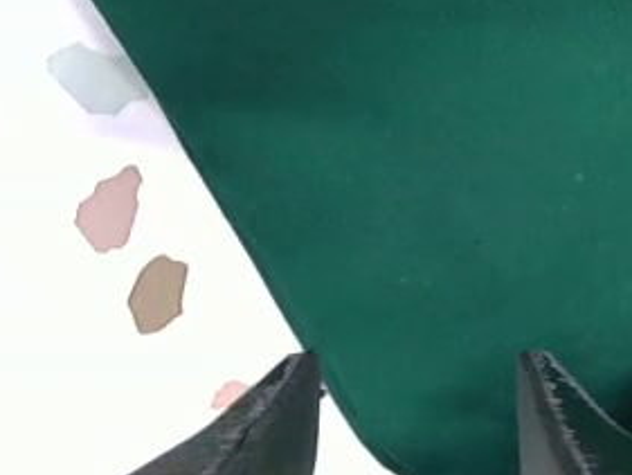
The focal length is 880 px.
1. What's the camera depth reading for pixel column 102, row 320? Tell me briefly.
Estimated at 8.1 inches.
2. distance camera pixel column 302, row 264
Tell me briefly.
Approximately 8.1 inches.
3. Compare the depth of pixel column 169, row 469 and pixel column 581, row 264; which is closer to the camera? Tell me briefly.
It's pixel column 169, row 469.
